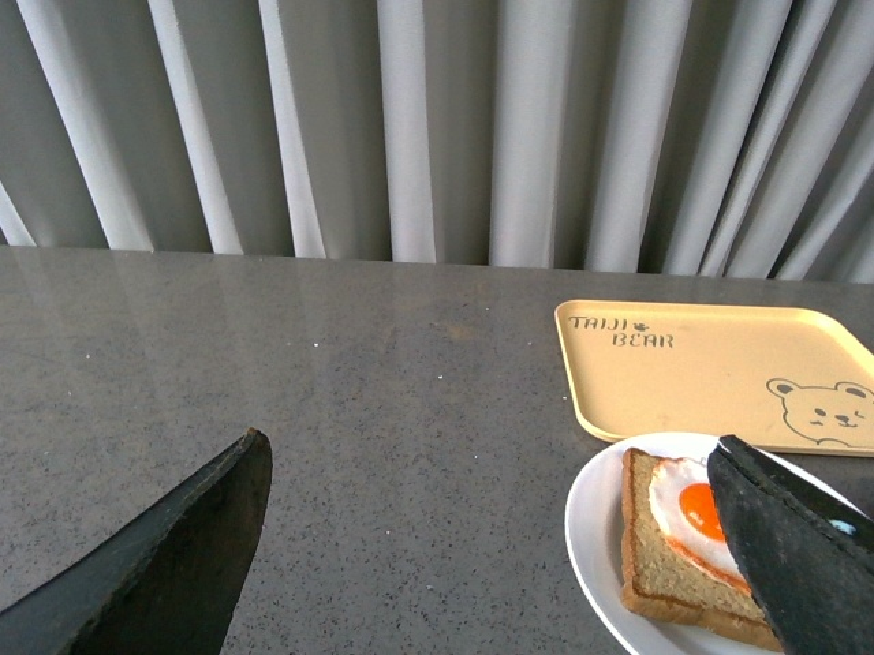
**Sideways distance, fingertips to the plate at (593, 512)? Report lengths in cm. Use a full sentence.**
The left/right displacement of the plate at (593, 512) relative to the tool tip is 9.3 cm right.

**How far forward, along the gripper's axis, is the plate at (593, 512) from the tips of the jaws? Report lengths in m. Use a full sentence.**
Measured along the approach axis, the fingertips are short of the plate at (593, 512) by 0.169 m.

